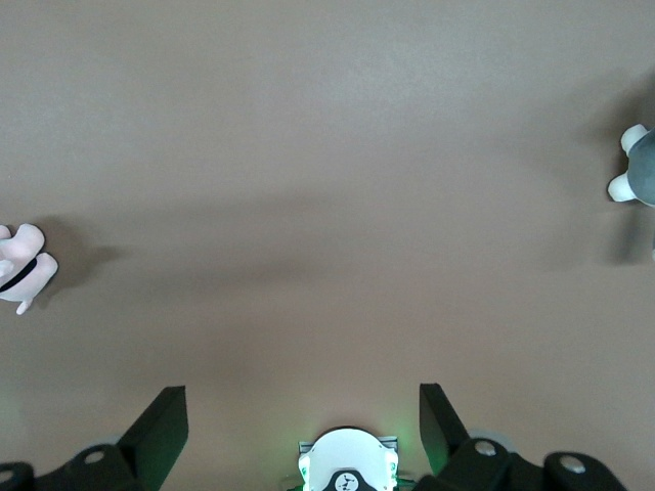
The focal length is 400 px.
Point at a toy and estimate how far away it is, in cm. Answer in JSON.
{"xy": [28, 270], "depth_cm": 59.9}
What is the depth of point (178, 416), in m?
0.142
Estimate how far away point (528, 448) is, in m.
0.740
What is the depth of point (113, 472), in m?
0.097
